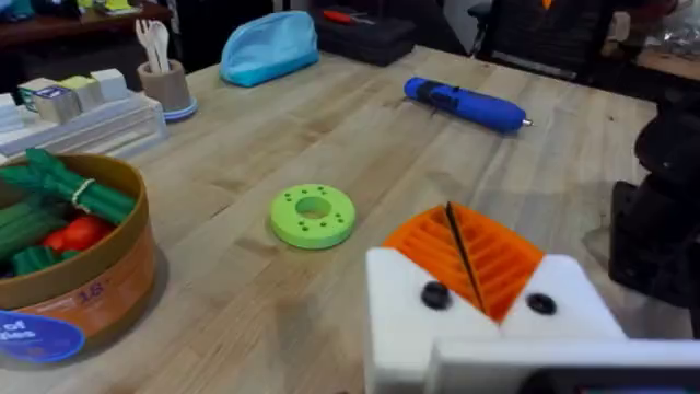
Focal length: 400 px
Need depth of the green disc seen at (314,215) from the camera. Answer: Around 0.43 m
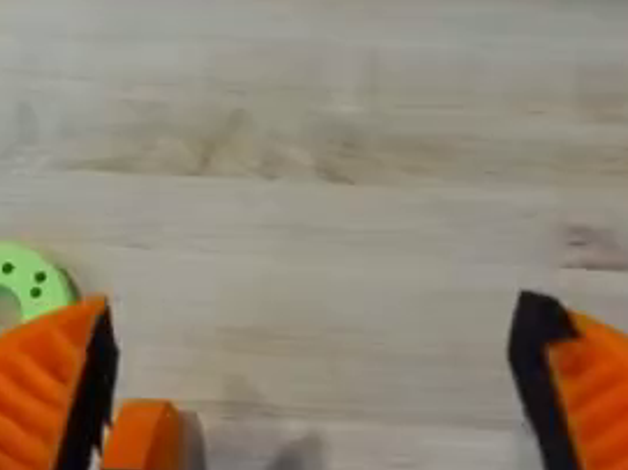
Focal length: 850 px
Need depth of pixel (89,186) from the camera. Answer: Around 0.49 m
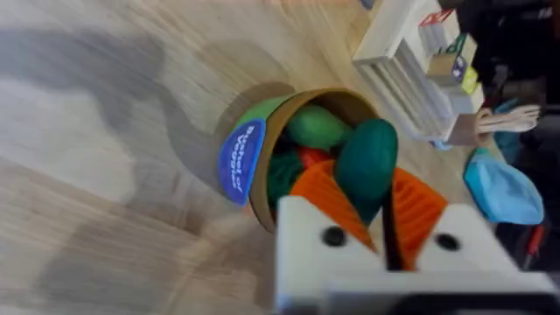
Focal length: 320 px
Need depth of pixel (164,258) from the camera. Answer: Around 0.28 m
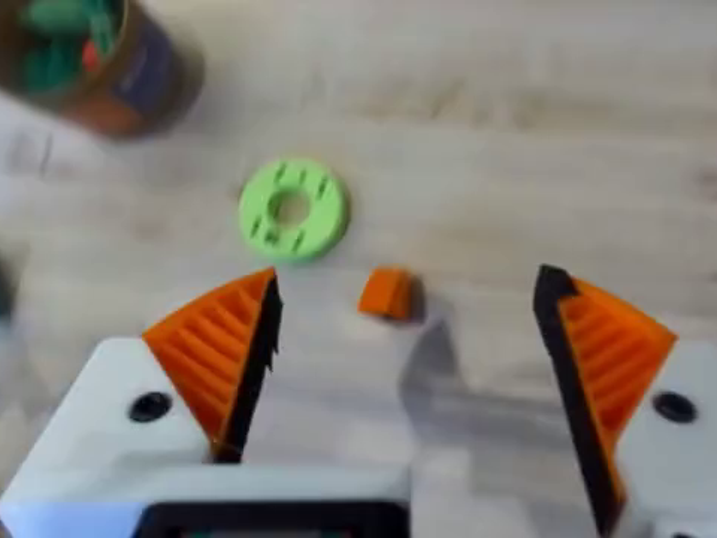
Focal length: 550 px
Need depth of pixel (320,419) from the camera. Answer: Around 0.43 m
